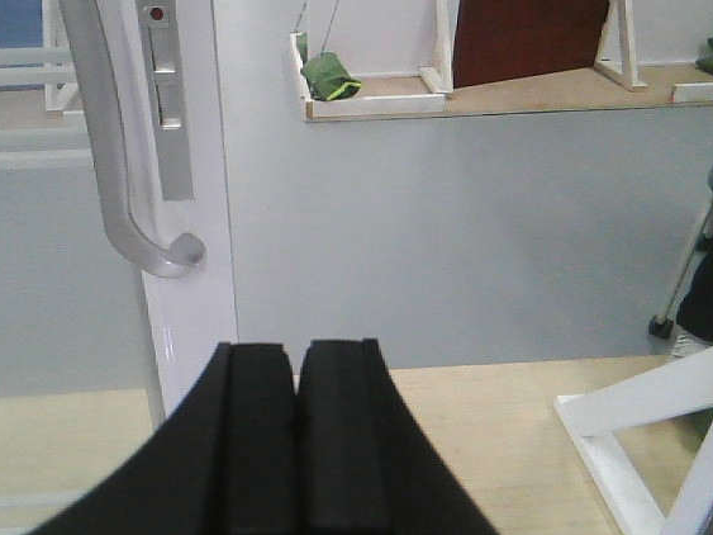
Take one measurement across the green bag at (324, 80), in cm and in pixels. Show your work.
Physical size ~ 17.8 cm
Edges: (310, 88), (346, 70)
Size in pixels = sqrt((346 - 310)**2 + (88 - 70)**2) = 40 px
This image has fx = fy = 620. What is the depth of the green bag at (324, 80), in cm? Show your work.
Distance = focal length * physical size / size in pixels = 620 * 17.8 / 40 = 275.9 cm
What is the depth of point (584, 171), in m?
2.255
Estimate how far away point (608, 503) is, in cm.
112.3
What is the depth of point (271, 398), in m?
0.096
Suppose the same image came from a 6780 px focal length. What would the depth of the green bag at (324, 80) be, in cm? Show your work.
Distance = focal length * physical size / size in pixels = 6780 * 17.8 / 40 = 3017.1 cm
